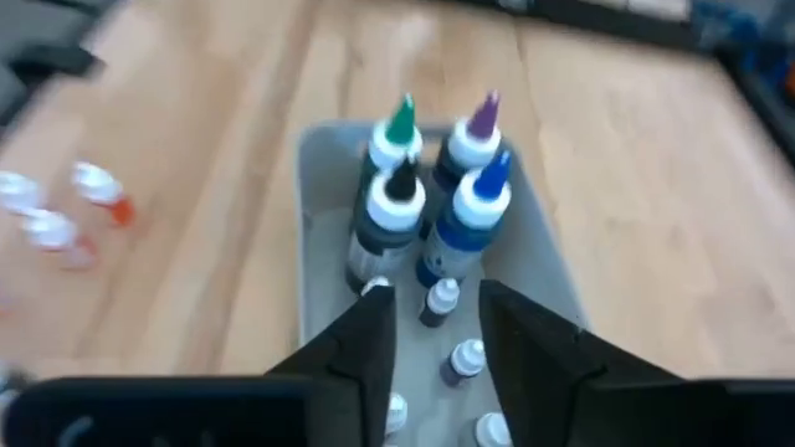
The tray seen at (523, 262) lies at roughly 24cm from the camera.
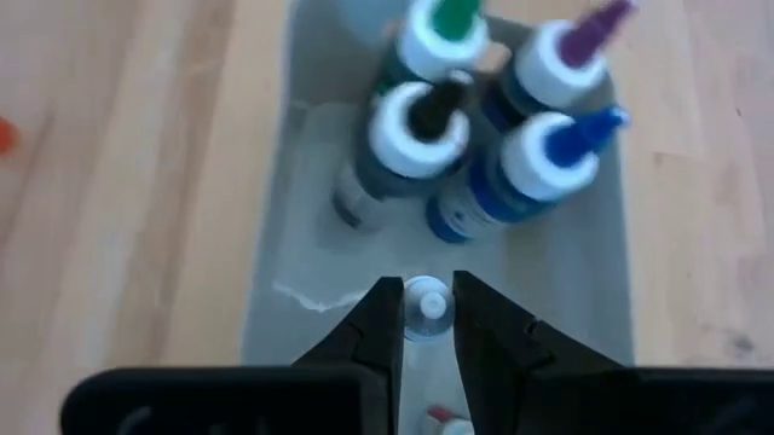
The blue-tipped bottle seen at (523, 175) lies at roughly 13cm from the camera.
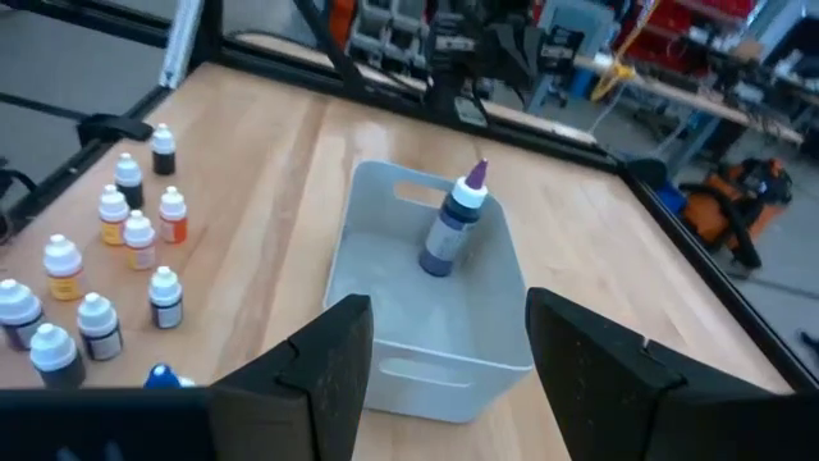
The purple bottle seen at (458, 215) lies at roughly 35cm from the camera.
